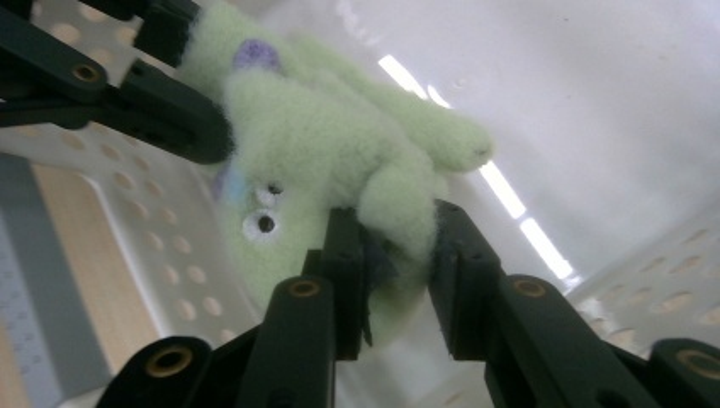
How far apart, point to point, are the point at (637,152) and the point at (479,145)? In m, please. Tell me briefly.
Answer:
It's about 0.090 m.
Depth estimate for the point at (489,184), please. In m, please. Tell me briefly.
Answer:
Roughly 0.158 m from the viewpoint.
Which would the camera see as farther away: the point at (70,359) or the point at (681,199)? Tell me briefly.
Answer:
Farther: the point at (681,199)
How much distance separates the camera from the point at (123,104)? In m, please. Tell me briefly.
Answer:
It's 0.105 m away.
Depth to the point at (637,152), please. In m, please. Tell me briefly.
Answer:
0.147 m or so.
Along the viewing direction, how far away is the point at (479,145)? In m, please. Tell me briefly.
Answer:
I'd estimate 0.102 m.
Straight-line distance, the point at (70,359) to the point at (681,199)? In m, please. Tell me briefly.
Answer:
Straight line: 0.205 m.
does the point at (252,39) sit further than 0.05 m away from the lens
Answer:
Yep.
